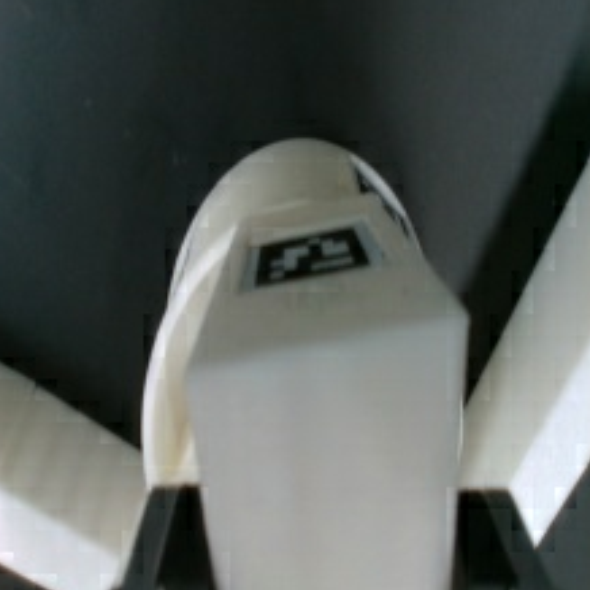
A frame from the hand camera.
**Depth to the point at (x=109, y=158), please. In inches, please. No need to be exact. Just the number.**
6

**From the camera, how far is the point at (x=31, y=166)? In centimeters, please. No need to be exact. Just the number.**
14

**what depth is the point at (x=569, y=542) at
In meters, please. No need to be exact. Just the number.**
0.20

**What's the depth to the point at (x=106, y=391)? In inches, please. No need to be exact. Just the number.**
7

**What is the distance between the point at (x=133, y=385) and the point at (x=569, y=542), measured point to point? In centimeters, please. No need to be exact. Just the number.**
20

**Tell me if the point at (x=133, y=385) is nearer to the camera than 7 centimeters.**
nope

